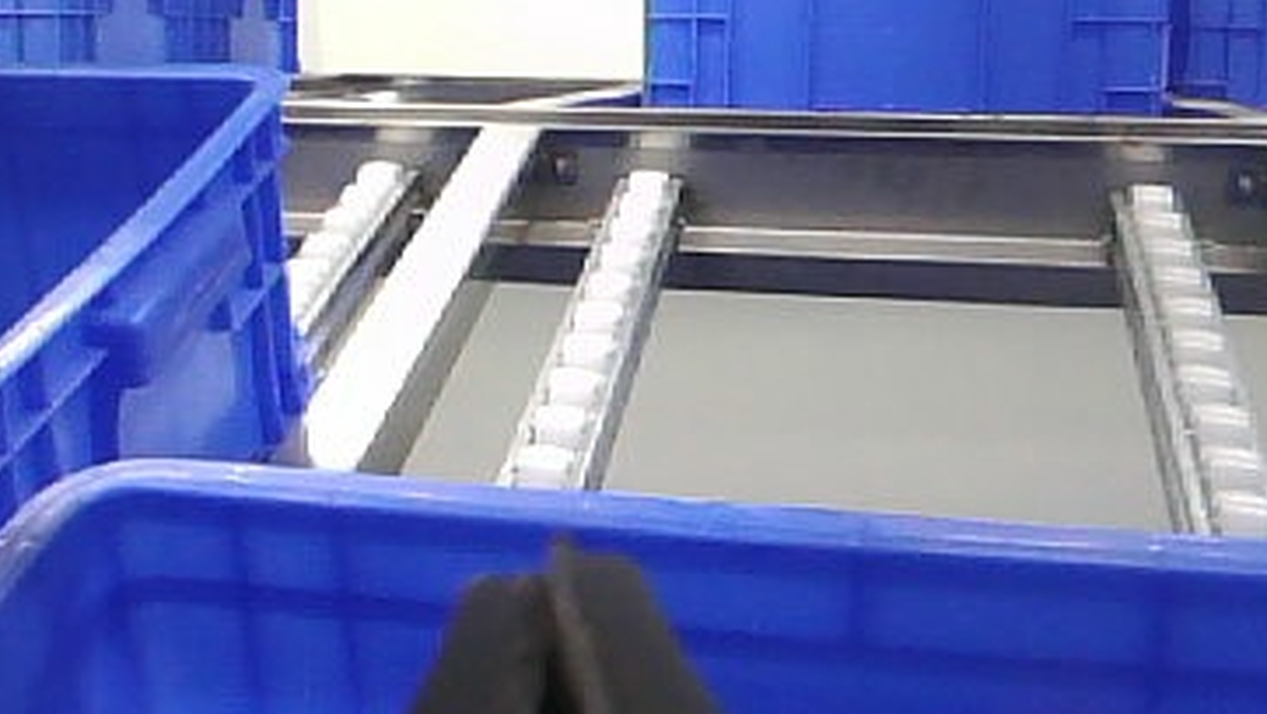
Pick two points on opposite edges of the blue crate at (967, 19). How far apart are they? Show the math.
True size ≈ 42.3 cm
Edges: (649, 15), (1167, 15)
Apparent size = 1167 - 649 = 518 px
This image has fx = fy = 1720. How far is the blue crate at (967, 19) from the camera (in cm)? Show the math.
Distance from the camera = focal length · true size / apparent size = 1720 · 42.3 / 518 = 140.5 cm
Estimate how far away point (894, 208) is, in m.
1.100
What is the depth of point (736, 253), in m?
1.117
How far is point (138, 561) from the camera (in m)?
0.468
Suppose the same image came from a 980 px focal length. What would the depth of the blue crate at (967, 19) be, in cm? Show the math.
Distance from the camera = focal length · true size / apparent size = 980 · 42.3 / 518 = 80.0 cm
